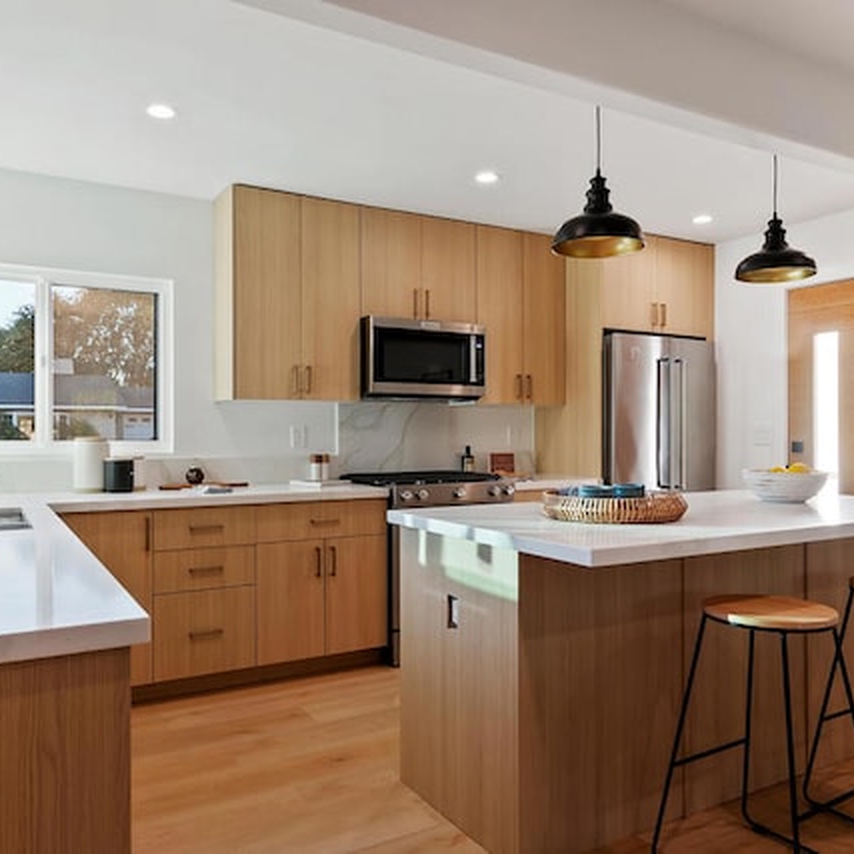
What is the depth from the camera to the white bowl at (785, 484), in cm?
284.0
